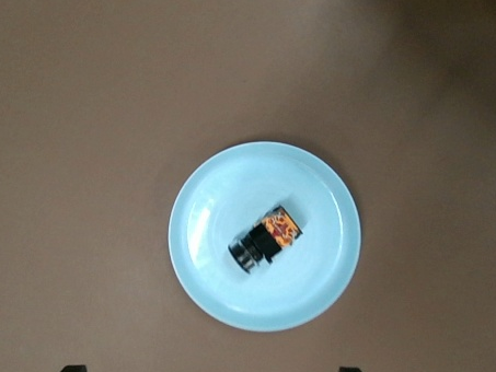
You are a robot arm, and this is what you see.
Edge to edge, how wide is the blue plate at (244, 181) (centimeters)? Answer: 18.8 centimeters
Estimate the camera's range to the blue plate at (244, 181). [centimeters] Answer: 41.5 centimeters
